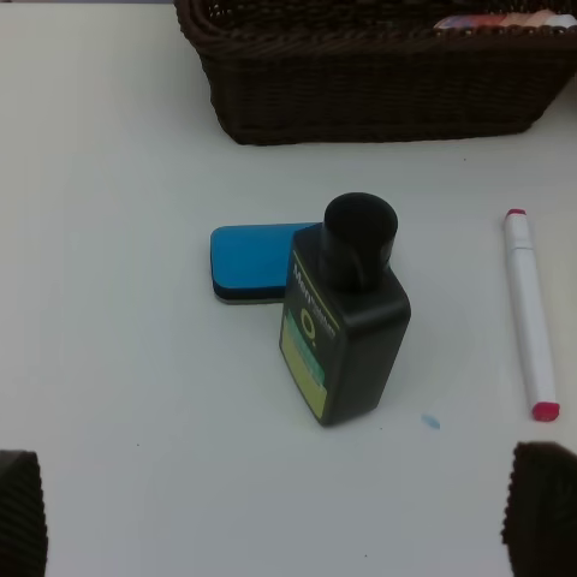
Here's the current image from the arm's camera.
<question>Estimate how far the dark green pump bottle sits to the left or right of the gripper tips. [cm] Roughly is fine. Write numbers in words.</question>
<answer>Four centimetres to the right</answer>
<question>How much left-right adjustment before the fingers are lined up with the marker? [cm] Roughly is fine. Write numbers in words.</question>
<answer>Seventeen centimetres to the right</answer>
<question>How far must the jaws travel forward to reach the level of the dark green pump bottle? [cm] Roughly is fine. Write numbers in words.</question>
<answer>Nineteen centimetres</answer>
